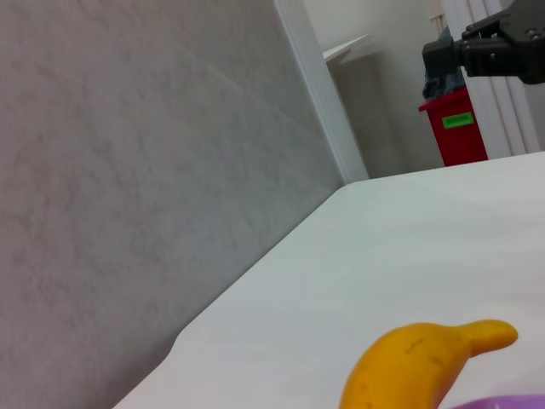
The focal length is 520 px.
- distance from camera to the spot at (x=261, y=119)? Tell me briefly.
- Depth: 76.2 cm.
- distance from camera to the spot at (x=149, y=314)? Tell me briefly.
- Depth: 57.4 cm.
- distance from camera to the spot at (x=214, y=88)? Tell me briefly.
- Depth: 69.9 cm.
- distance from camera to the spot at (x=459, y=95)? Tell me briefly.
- Depth: 164.6 cm.
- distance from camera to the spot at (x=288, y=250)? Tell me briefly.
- Depth: 70.6 cm.
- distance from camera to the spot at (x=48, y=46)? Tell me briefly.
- Depth: 53.5 cm.
